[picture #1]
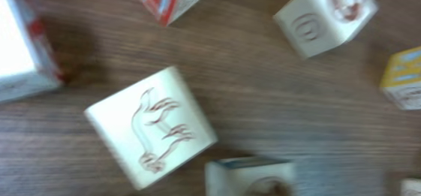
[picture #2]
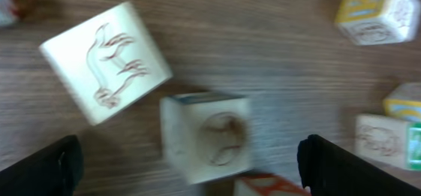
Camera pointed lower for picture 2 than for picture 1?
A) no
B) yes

B)

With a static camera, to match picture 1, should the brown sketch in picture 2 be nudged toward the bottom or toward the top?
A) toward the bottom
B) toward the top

A)

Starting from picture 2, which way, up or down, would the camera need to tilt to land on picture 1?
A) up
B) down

A)

